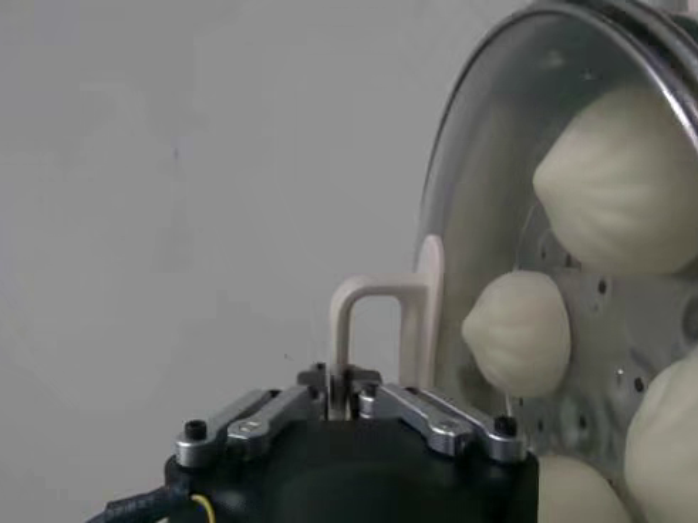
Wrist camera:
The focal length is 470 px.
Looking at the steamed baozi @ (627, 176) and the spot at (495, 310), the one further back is the spot at (495, 310).
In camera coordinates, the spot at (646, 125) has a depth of 8.0 inches.
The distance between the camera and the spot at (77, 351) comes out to 21.2 inches.
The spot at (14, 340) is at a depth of 20.9 inches.
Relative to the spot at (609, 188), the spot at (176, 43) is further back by 12.8 inches.
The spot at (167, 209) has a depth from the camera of 20.7 inches.
